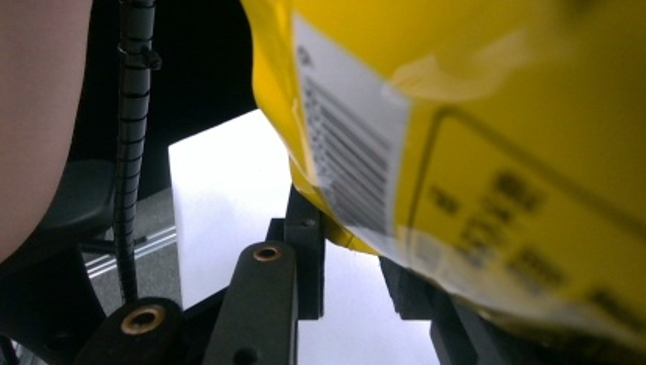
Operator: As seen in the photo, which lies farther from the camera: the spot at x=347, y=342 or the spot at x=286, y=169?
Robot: spot at x=286, y=169
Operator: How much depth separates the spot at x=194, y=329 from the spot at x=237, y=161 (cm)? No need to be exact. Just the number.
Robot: 27
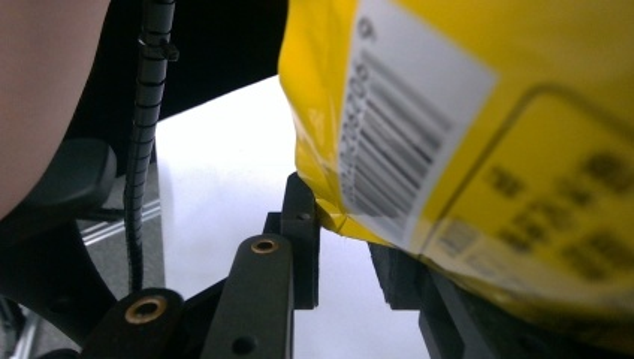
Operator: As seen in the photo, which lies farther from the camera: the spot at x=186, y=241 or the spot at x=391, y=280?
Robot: spot at x=186, y=241
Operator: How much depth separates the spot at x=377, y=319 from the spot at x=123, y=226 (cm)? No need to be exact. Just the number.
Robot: 98
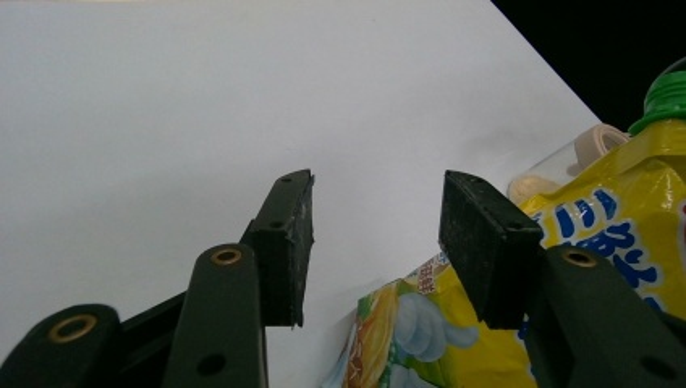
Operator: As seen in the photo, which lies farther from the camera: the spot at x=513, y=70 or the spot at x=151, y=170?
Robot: spot at x=513, y=70
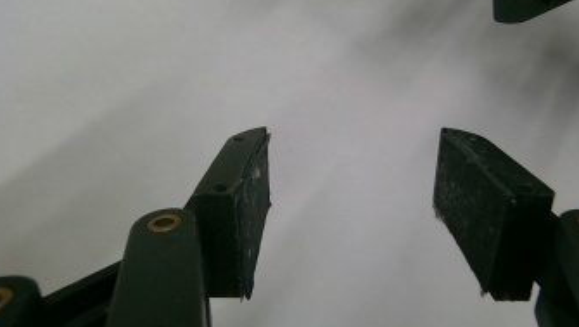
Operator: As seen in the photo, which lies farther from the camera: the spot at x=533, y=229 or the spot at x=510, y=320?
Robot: spot at x=510, y=320
